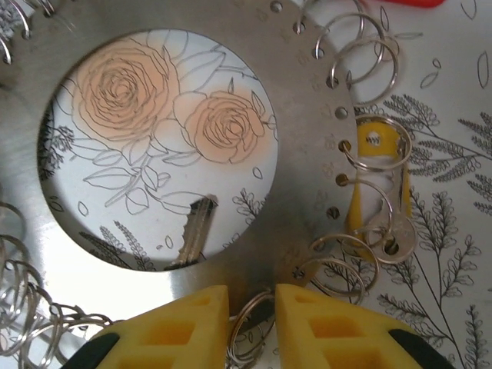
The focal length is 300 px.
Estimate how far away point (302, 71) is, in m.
0.11
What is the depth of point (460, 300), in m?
0.10
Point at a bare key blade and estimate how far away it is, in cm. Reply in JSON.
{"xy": [193, 231], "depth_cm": 10.8}
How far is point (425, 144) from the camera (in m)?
0.11
